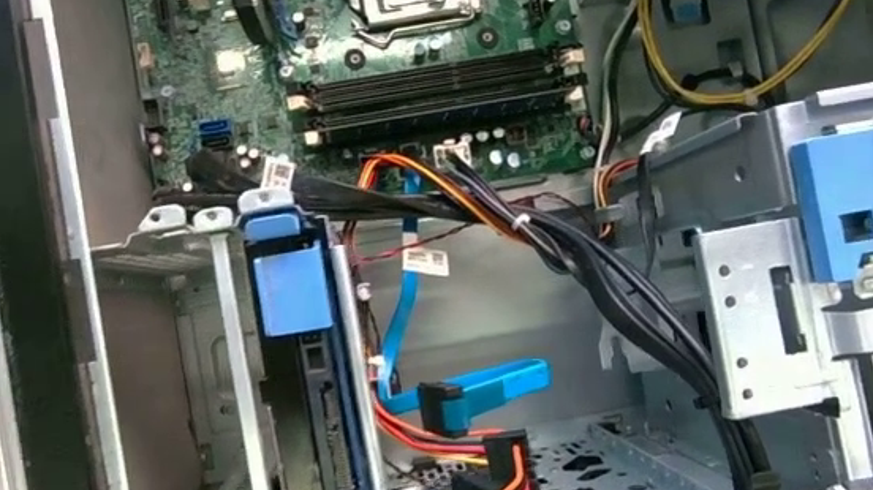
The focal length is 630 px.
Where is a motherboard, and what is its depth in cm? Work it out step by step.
Pixel: (318, 29)
Edges: (134, 38), (574, 34)
Size in the image = √((574 − 134)² + (38 − 34)²) = 440 px
True size ≈ 24.4 cm
Distance from the camera = focal length × true size / size in the image = 630 × 24.4 / 440 = 34.9 cm
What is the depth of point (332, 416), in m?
0.21
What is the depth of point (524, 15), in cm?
34.9
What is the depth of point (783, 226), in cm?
20.1
